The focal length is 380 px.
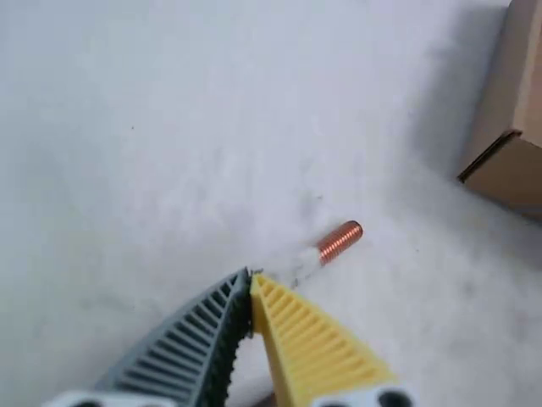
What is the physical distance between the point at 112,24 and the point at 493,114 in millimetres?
206

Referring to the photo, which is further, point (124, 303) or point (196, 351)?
point (124, 303)

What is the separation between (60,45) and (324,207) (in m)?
0.172

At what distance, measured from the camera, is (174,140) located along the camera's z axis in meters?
0.188

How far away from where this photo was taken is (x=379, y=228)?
169 mm

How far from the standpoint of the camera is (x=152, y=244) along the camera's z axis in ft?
0.548

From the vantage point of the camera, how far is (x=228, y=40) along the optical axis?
0.699ft

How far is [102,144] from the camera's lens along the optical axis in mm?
187

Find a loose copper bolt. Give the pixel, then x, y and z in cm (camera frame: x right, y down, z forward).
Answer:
[332, 246], at (2.5, 1.7, 16.1)

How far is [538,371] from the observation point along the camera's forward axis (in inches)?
5.75

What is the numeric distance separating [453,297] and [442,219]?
3.4cm

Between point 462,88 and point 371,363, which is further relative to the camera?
point 462,88

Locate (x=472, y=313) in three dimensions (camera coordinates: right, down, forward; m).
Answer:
(0.081, 0.044, 0.155)

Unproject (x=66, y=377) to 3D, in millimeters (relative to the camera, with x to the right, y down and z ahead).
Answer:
(-79, 66, 147)

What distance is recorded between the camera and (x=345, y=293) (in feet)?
0.520

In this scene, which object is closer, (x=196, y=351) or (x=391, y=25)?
(x=196, y=351)

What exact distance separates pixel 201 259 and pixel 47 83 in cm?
13.0

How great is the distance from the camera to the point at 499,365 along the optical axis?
14.7 centimetres
